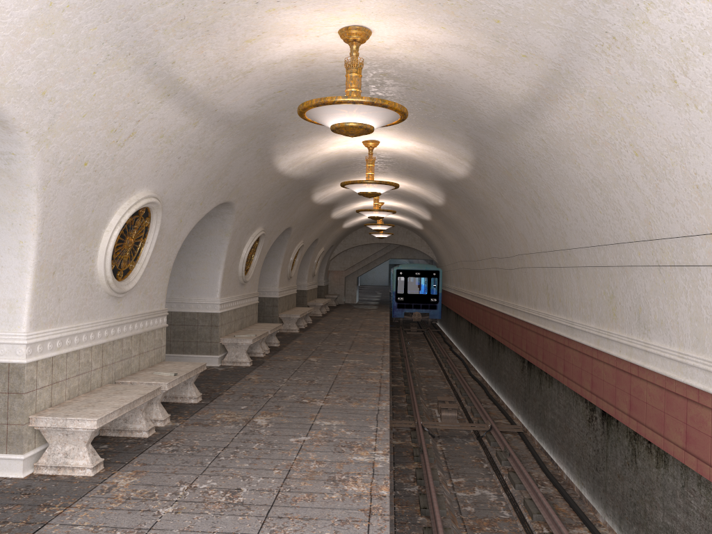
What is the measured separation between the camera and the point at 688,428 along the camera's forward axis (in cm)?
510

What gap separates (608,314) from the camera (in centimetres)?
696

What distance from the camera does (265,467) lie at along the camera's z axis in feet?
18.6

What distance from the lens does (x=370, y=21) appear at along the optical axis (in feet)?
17.6

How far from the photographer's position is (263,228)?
42.8ft

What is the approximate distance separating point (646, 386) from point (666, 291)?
1063mm

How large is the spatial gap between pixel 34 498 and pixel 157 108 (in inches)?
136

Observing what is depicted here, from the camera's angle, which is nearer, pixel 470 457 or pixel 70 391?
pixel 70 391

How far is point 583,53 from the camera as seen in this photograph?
176 inches

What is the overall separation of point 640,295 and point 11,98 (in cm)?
558

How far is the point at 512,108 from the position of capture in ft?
21.0

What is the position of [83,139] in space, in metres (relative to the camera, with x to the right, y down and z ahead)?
(-2.25, -1.05, 5.08)

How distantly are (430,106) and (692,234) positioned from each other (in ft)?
12.6

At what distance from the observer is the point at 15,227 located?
5.12 metres

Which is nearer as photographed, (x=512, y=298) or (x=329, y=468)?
(x=329, y=468)

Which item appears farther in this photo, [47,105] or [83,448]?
[83,448]

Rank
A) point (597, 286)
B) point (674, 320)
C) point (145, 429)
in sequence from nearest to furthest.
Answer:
point (674, 320) → point (145, 429) → point (597, 286)

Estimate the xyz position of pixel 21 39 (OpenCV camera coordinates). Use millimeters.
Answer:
(-2033, -1383, 3745)

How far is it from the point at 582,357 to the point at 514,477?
1928 mm

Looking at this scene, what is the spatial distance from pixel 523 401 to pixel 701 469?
6.87 metres

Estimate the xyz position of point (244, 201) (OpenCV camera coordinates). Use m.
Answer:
(-1.90, -1.11, 10.50)

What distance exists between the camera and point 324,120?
217 inches

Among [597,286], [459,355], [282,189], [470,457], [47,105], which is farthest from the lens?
[459,355]
